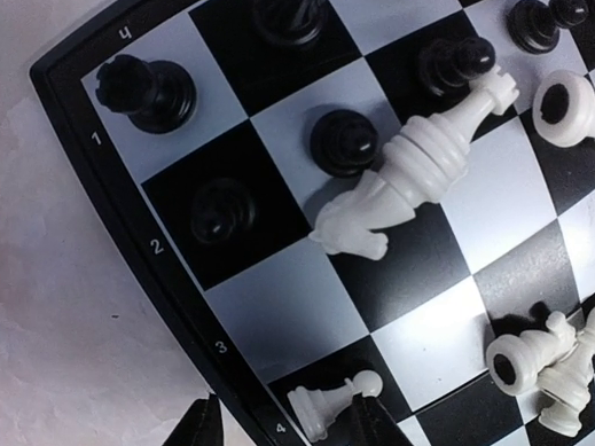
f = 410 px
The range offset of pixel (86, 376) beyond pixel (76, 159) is 1in.
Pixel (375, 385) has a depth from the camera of 4in.
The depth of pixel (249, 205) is 4in.
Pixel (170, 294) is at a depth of 4in.
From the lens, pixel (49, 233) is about 4in away.
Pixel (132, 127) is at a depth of 4in.
